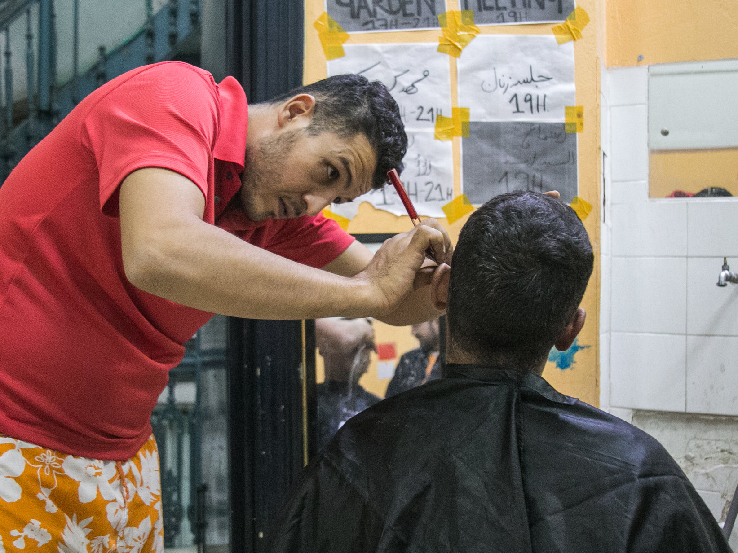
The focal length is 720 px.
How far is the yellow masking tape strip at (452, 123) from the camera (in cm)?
181.4
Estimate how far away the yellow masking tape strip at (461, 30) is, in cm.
180.4
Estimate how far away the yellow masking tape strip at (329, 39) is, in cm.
180.7
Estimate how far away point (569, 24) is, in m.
1.794
